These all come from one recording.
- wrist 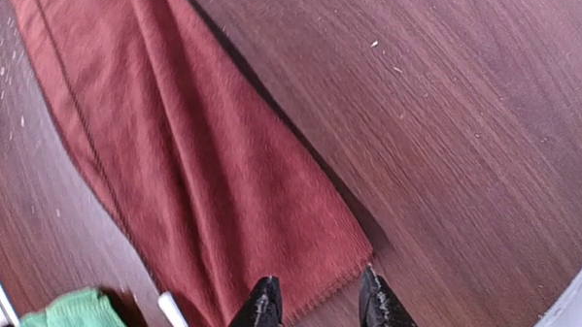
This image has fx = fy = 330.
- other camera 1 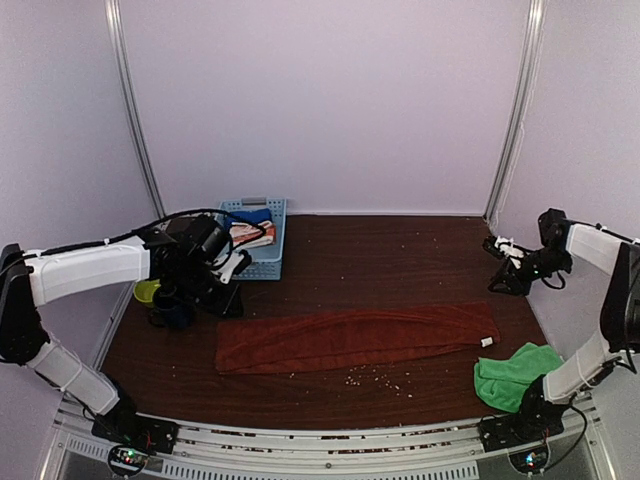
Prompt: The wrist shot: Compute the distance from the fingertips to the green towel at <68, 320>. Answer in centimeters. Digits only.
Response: 19

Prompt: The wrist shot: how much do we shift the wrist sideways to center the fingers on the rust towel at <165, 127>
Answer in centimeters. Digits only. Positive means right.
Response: -10

